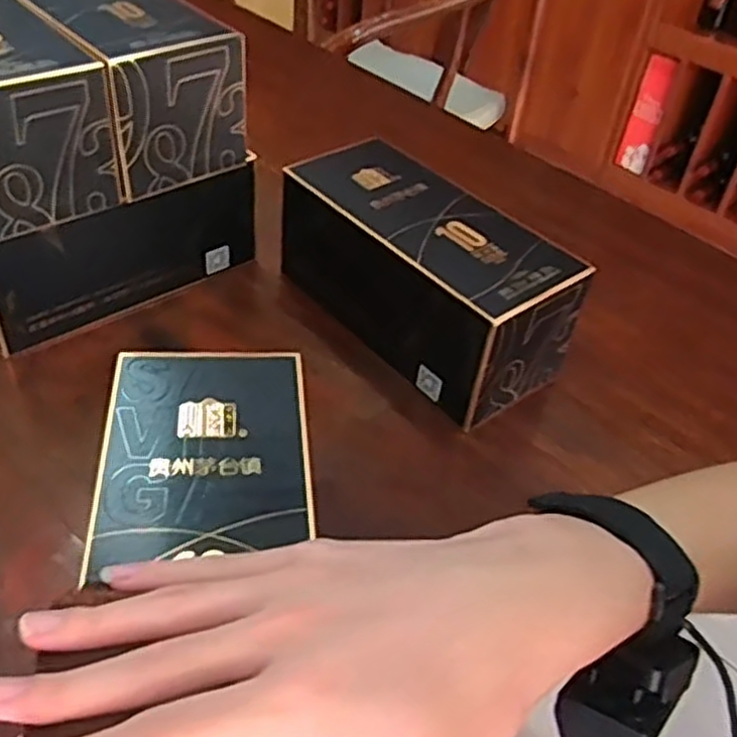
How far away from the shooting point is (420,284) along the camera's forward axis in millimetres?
471

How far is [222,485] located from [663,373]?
1.205 feet

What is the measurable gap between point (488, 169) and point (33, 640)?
2.034ft

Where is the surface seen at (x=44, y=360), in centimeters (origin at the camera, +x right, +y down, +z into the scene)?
(-22.1, -0.6, 50.6)

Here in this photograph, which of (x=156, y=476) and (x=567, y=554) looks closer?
(x=567, y=554)

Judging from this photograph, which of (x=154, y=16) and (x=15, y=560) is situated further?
(x=154, y=16)

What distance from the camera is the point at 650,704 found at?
0.286 meters

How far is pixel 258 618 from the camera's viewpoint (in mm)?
251

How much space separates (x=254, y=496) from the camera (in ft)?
1.080

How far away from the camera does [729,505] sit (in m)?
0.372

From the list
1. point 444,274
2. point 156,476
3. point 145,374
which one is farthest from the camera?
point 444,274

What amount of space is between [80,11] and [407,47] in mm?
1519

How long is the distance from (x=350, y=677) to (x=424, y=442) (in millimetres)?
269

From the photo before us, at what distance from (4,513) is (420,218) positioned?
12.30 inches

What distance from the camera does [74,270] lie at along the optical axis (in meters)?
0.665

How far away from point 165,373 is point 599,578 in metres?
0.220

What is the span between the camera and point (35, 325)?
0.505m

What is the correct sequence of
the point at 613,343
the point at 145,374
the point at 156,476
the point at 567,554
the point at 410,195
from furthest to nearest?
the point at 613,343
the point at 410,195
the point at 145,374
the point at 156,476
the point at 567,554

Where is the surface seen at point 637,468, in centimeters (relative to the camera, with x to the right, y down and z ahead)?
(16.9, 6.3, 49.3)

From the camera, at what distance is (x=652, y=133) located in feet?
8.249

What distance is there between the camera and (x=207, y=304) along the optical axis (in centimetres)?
56.2

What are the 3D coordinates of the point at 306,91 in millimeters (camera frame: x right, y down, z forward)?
(-69, -306, 827)

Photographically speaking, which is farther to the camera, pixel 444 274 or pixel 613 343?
pixel 613 343
